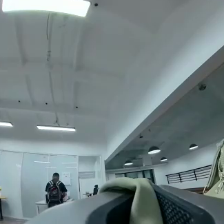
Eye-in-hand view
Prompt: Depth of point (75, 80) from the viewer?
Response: 304 cm

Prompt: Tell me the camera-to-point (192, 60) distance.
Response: 99 cm

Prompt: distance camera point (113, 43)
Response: 219 cm

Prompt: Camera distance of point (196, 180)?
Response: 410 cm

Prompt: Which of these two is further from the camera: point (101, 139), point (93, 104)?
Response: point (101, 139)

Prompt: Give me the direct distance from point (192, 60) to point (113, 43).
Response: 173 cm

